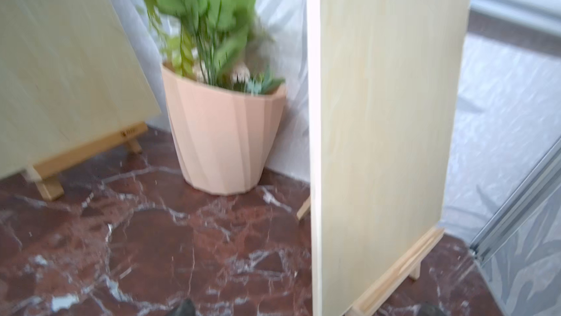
Question: Is the board at <387, 33> left or right of the gripper, and by how much in cm? Roughly is fine.
Answer: 6 to the right

Question: If the end effector travels 9.9 centimeters straight along where it's pointed, does it stop short of the board at <387, 33>? (yes/no)
Answer: yes

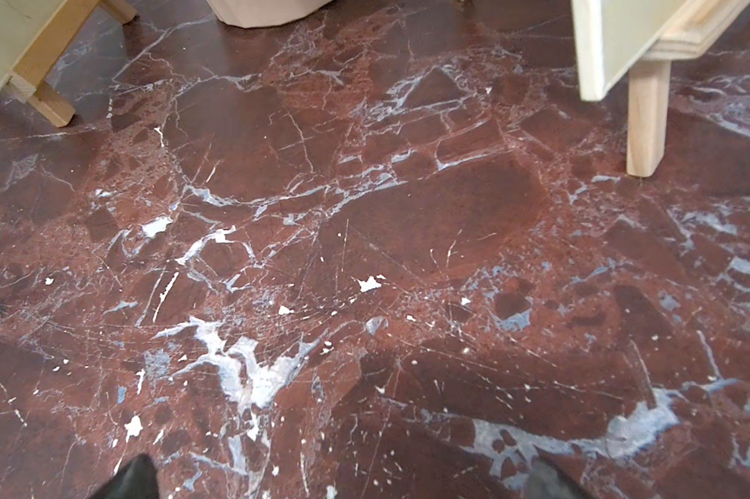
Question: Is the small easel at <29, 88> left or right of the gripper, and by how much in cm? Roughly is fine.
Answer: 25 to the left

Question: If the end effector travels 10 centimeters straight along where it's pointed, does it stop short of the small easel at <29, 88>? (yes/no)
Answer: yes

